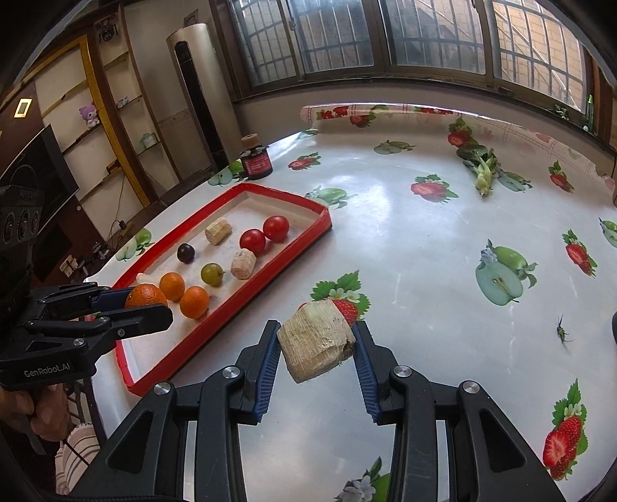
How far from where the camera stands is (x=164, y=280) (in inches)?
9.52

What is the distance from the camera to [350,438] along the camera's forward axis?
0.13 m

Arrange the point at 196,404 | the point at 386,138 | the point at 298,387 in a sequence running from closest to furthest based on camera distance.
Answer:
1. the point at 196,404
2. the point at 298,387
3. the point at 386,138

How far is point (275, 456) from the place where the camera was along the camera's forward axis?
131mm

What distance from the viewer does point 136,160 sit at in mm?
1405

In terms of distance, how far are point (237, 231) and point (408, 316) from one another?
25.3 cm

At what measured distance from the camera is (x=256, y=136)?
400mm

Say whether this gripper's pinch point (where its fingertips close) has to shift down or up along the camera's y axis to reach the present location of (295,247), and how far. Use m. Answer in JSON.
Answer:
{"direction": "up", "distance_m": 0.055}

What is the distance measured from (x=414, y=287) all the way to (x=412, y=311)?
27 mm

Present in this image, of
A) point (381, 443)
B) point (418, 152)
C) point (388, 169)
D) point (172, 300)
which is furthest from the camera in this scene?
point (418, 152)

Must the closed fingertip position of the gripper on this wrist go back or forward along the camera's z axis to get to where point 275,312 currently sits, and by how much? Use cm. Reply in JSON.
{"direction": "forward", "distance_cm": 9.4}

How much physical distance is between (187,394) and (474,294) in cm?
23.3

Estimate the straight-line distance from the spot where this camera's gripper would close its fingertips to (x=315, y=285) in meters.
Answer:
0.11

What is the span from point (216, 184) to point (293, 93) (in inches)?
55.13

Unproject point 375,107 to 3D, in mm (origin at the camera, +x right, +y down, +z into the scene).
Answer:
(138, -359, 439)

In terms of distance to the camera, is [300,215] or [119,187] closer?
[300,215]

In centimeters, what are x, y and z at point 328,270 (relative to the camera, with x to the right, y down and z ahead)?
(1.4, 0.5, 24.6)

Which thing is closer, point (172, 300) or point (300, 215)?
point (172, 300)

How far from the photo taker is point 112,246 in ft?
4.53

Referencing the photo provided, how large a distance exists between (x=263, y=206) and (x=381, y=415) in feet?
1.13

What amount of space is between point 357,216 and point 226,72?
2165 mm

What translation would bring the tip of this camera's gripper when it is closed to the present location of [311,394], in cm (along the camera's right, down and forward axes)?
(-0.4, 6.2, 3.4)

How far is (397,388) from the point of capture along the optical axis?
72mm

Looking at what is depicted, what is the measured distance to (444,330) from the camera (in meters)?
0.17

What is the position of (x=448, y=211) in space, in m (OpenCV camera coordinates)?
(0.178, -0.072, 0.274)

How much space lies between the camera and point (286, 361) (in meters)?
0.10

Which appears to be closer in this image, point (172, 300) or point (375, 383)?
point (375, 383)
